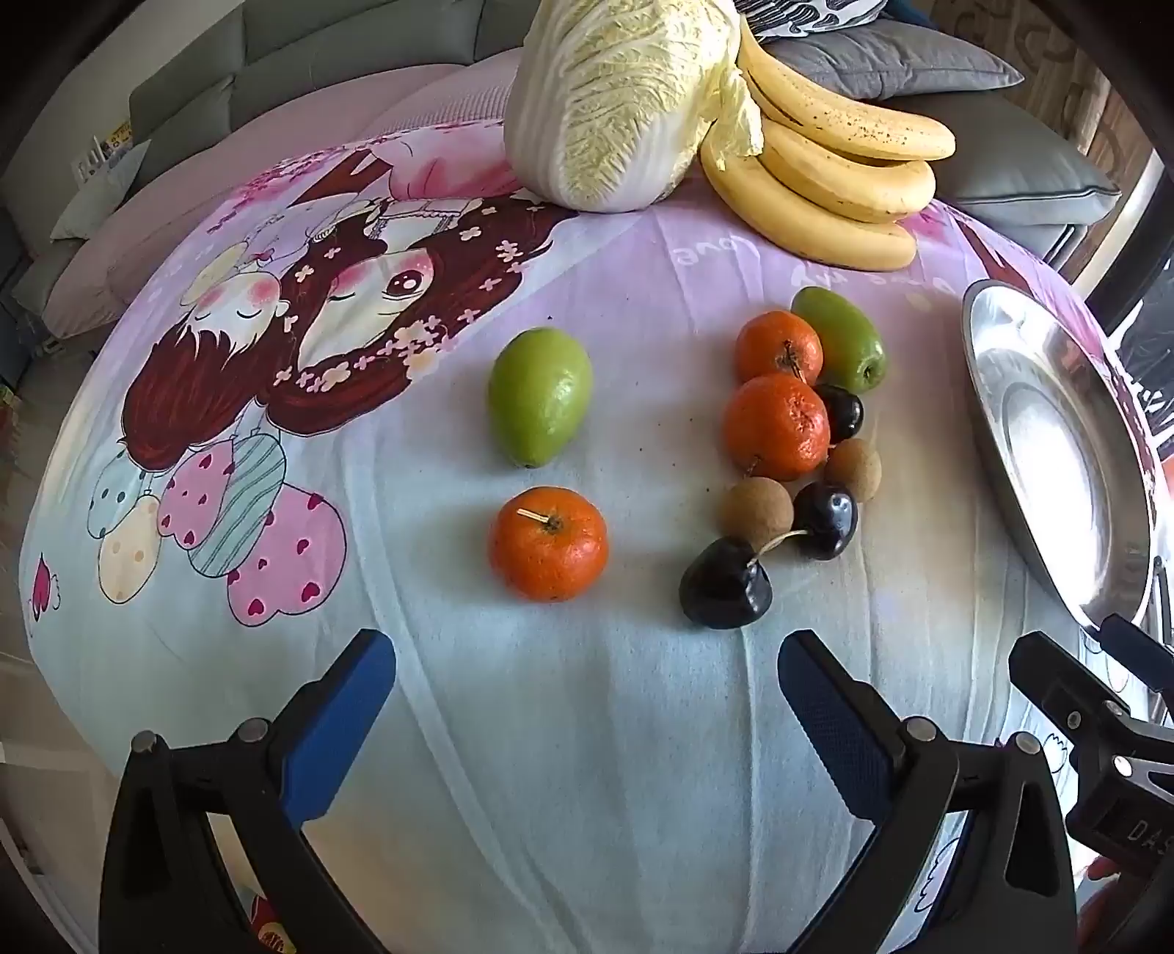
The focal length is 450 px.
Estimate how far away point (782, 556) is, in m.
0.152
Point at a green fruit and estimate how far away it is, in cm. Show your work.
Location: (540, 382)
Opposite edges: (491, 371), (582, 419)
Span in the image = sqrt((582 - 491)^2 + (419 - 371)^2) = 103 px
Physical span: about 3.7 cm
Distance = focal length * physical span / span in the image = 450 * 3.7 / 103 = 16.2 cm
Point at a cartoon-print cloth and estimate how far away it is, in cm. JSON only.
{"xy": [275, 472], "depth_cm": 17.1}
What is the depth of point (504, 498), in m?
0.163
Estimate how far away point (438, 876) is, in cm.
10.9
